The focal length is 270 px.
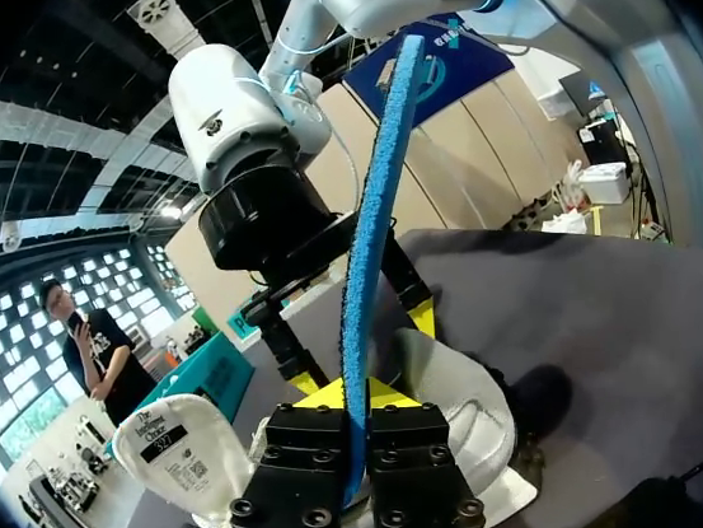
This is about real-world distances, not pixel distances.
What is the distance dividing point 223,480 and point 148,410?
0.208 feet

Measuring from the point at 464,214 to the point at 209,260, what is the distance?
2.31m

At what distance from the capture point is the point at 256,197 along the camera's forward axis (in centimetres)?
12.5

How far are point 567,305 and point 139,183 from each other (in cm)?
768.8

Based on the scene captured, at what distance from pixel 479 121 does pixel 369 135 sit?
102.1 cm

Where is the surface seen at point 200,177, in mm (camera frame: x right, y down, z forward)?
(-120, -70, 182)

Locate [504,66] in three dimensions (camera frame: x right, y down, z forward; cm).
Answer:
(96.1, -128.8, 116.7)

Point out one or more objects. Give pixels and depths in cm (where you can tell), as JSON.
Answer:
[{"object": "shoe", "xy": [463, 410]}, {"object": "insole", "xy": [370, 246], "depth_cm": 7.7}]

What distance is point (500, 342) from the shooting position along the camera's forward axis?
0.23 meters

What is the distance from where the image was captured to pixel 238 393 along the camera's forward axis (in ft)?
1.69

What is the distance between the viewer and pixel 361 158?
198.8cm

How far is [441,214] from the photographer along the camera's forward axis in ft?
6.90

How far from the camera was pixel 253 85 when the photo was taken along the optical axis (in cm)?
19.2

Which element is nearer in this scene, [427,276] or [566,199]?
[427,276]

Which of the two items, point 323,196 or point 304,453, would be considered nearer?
point 304,453

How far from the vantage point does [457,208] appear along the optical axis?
2087 millimetres

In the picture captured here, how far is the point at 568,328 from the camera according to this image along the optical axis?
17.2cm

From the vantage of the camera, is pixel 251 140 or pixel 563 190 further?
pixel 563 190
